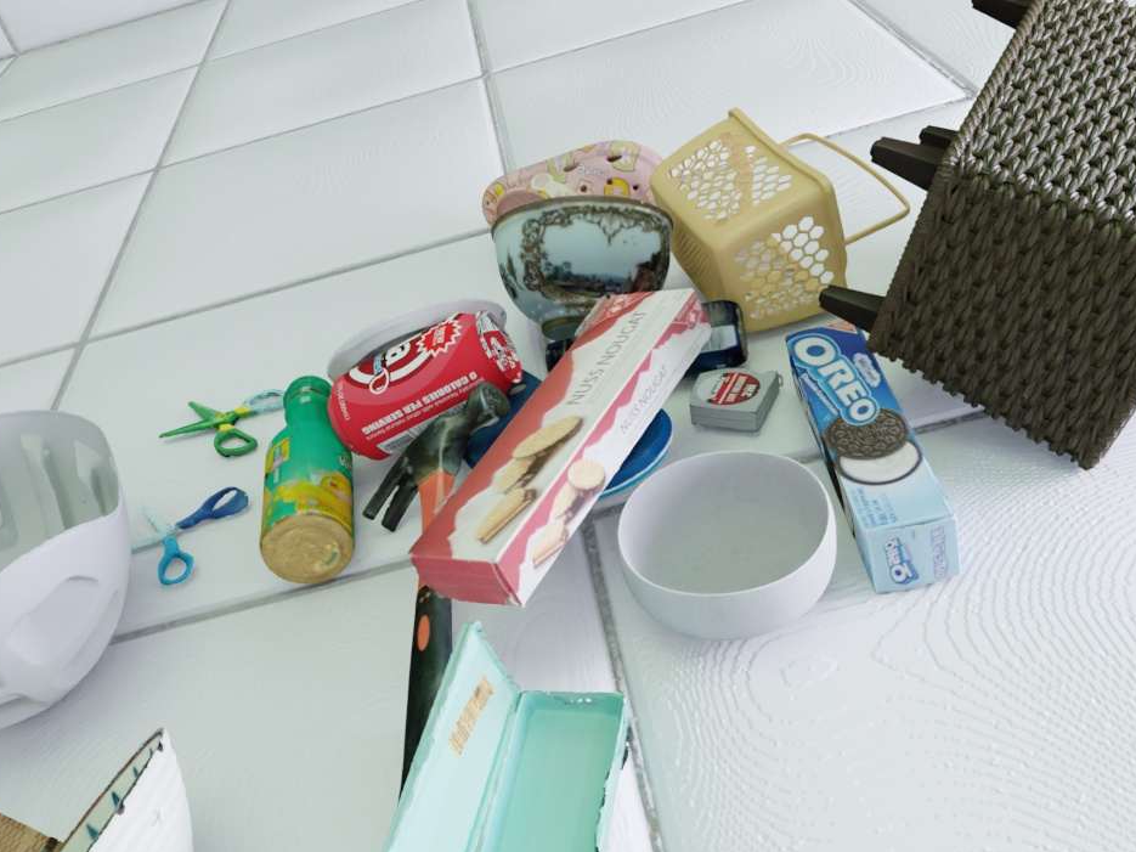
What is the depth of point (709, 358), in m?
0.87
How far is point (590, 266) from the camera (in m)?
0.91
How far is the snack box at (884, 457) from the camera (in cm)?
74.9
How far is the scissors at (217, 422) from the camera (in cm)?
102.0
